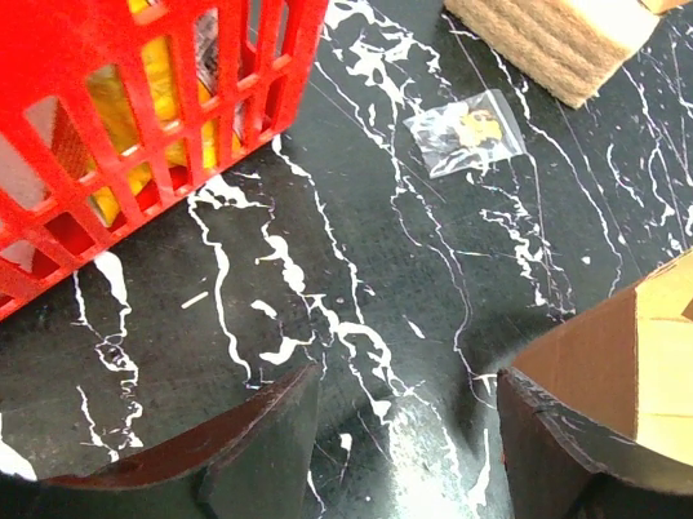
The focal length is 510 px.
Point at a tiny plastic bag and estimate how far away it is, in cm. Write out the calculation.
Pixel: (471, 132)
Endpoints: (454, 103), (477, 169)
Apparent size = sqrt((477 - 454)^2 + (169 - 103)^2) = 70 px
Actual size: about 3.8 cm
Distance from the camera = focal length * actual size / apparent size = 510 * 3.8 / 70 = 27.7 cm
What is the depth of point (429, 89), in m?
0.265
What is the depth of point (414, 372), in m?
0.232
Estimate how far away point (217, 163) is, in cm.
20.6
